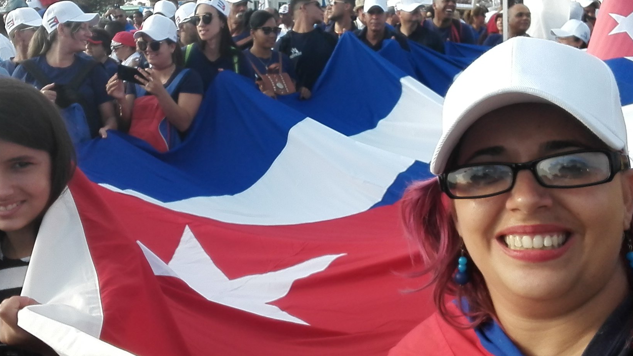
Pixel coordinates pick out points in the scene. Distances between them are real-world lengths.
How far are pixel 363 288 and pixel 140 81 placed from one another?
2.47 metres

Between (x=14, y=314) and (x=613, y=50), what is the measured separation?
256cm

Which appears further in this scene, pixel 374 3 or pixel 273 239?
pixel 374 3

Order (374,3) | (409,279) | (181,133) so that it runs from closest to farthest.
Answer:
(409,279)
(181,133)
(374,3)

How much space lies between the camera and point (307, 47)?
725 cm

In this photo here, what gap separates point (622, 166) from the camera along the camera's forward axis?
124 centimetres

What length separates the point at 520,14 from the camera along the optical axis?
27.5ft

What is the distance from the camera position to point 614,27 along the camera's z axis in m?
3.07

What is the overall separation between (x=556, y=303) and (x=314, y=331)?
1.52 m

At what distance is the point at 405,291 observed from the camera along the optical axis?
1733 millimetres

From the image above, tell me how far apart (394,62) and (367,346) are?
18.0 feet

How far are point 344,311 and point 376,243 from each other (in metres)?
0.67

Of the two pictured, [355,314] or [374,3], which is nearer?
[355,314]

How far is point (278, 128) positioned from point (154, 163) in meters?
0.99

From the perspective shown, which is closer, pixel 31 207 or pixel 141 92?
pixel 31 207

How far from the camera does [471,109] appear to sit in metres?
1.24

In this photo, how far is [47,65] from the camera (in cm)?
488

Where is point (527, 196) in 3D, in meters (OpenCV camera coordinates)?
(0.37, 0.03, 1.23)

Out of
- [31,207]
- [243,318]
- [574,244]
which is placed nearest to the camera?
[574,244]

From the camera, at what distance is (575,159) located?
3.96 ft

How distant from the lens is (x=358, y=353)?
2.54 m

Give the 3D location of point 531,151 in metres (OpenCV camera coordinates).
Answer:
(0.38, -0.05, 1.25)

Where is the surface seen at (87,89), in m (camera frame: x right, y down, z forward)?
(-1.58, -0.61, 4.84)
